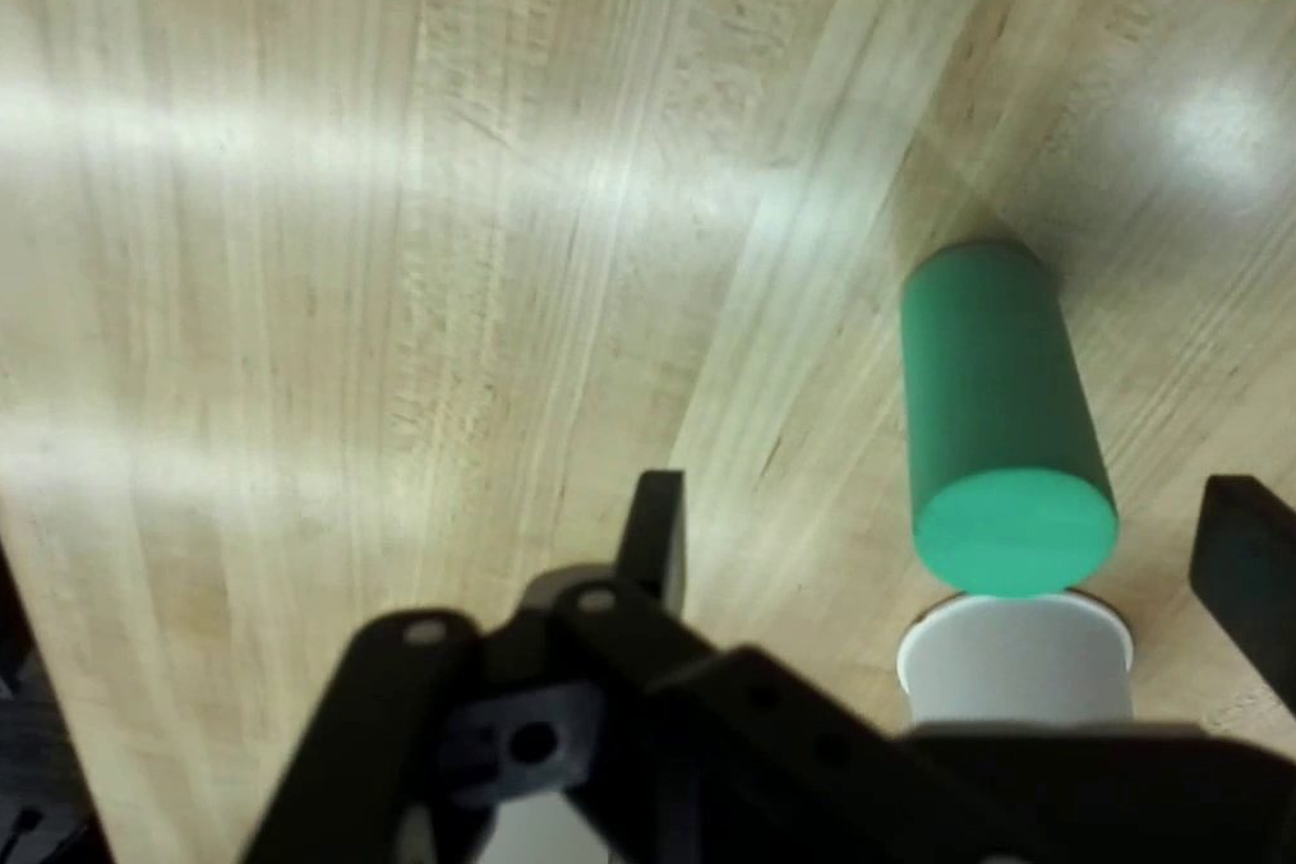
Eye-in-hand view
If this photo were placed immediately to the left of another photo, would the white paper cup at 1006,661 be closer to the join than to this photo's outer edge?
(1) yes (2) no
1
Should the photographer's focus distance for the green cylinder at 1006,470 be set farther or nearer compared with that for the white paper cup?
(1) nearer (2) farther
1
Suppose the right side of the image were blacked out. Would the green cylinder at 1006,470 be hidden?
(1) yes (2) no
1
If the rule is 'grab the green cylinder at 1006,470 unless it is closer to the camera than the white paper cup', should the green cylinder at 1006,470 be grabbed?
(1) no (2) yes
1
